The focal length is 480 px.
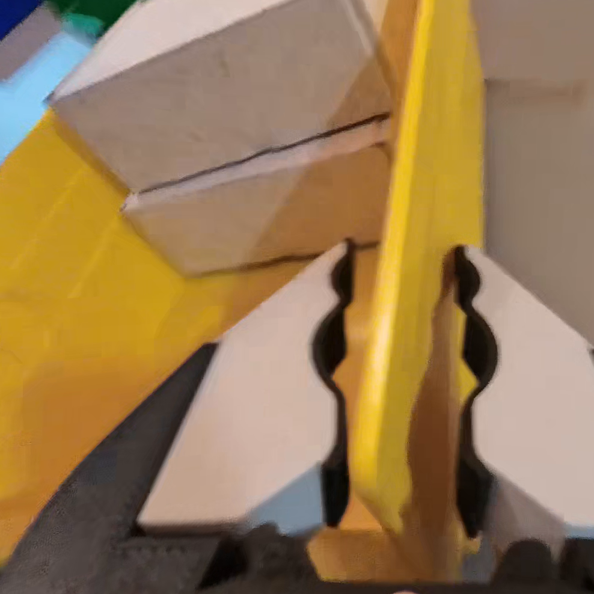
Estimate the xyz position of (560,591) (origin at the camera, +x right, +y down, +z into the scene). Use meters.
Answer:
(0.029, 0.032, 0.048)

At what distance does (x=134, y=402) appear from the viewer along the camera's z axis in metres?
0.271

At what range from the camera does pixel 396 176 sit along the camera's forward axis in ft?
0.364

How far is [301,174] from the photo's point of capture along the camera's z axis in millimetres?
216

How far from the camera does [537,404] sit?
0.073 metres

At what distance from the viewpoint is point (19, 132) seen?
2.261 feet

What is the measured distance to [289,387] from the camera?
86mm

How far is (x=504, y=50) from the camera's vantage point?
0.915 ft

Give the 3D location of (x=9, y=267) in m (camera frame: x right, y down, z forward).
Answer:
(-0.118, -0.013, 0.245)

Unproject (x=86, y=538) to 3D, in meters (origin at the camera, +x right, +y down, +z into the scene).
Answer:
(-0.025, 0.030, 0.070)

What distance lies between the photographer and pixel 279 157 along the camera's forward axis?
0.222 meters

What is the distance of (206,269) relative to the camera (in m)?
0.291
